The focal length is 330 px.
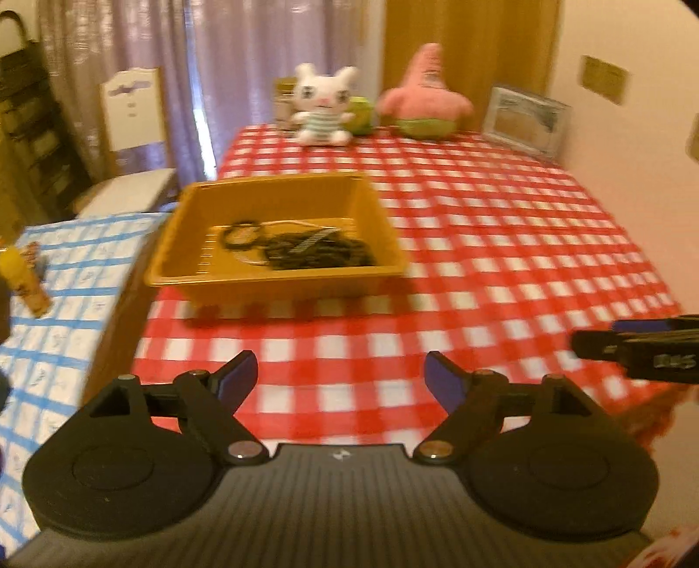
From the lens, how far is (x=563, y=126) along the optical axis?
626 millimetres

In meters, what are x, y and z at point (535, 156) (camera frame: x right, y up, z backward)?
(0.512, 0.315, -0.703)

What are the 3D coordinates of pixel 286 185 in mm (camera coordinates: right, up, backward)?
(-76, 126, -440)

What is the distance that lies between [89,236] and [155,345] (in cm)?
91.2

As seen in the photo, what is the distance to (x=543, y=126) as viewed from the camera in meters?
0.657

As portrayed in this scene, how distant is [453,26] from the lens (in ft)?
1.995

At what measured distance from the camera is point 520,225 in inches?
19.55

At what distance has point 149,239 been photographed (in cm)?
89.6

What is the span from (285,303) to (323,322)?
1.99 inches

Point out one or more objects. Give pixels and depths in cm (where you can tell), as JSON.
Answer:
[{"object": "blue checked cloth", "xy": [57, 306]}, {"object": "yellow tray", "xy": [279, 272], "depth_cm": 31.1}]

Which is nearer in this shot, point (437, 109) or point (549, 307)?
point (549, 307)

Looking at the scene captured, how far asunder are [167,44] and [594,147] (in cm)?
181.0

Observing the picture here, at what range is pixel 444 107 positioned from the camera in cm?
66.1

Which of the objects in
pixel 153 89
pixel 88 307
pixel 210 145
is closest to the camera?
pixel 88 307

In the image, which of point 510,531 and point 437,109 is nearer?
point 510,531

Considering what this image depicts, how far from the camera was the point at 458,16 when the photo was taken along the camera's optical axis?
585 millimetres

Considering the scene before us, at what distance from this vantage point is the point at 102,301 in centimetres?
69.4

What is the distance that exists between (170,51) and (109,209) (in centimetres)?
86.0
